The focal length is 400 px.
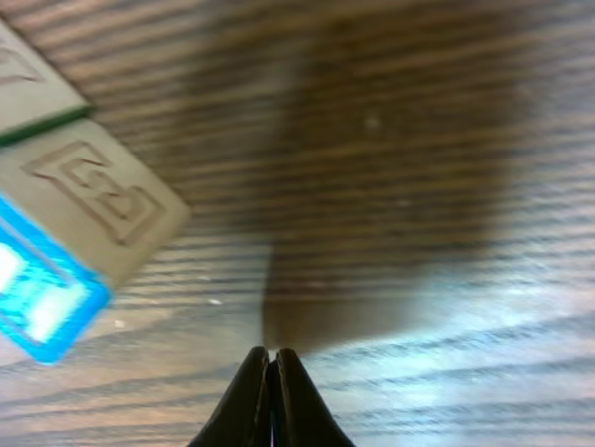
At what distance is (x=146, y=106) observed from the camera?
78 mm

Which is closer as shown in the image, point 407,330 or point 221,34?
point 221,34

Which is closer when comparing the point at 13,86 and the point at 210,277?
the point at 13,86

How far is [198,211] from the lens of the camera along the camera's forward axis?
8.8 cm

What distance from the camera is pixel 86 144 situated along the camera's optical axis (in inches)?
3.03

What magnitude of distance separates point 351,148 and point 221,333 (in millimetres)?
59

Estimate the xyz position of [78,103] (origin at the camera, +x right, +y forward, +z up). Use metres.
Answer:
(-0.044, 0.078, 0.024)

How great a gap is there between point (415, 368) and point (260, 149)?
62mm

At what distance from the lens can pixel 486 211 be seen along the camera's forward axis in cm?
7.6

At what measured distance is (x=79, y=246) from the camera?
2.52 inches

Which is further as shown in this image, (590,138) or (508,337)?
(508,337)

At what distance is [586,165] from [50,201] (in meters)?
0.090

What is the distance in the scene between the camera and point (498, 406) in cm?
9.7

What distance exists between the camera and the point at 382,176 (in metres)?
0.076

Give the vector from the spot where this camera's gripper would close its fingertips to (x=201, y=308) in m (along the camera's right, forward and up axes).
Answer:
(-0.018, 0.006, 0.013)

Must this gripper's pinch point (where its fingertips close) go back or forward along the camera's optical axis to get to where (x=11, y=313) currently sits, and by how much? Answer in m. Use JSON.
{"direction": "back", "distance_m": 0.026}

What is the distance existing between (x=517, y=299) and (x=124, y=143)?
0.285 feet

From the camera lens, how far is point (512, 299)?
8.3 cm

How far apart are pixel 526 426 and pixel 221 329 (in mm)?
76

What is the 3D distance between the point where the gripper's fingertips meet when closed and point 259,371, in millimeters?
17

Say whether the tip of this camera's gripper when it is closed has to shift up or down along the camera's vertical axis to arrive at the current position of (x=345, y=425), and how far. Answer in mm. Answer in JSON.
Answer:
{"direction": "down", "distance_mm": 20}

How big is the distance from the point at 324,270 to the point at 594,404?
6.5 centimetres

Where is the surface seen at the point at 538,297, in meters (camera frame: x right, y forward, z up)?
(0.047, 0.082, -0.014)

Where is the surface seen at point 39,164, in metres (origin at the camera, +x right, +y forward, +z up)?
(-0.045, 0.067, 0.010)

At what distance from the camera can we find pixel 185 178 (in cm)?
8.5
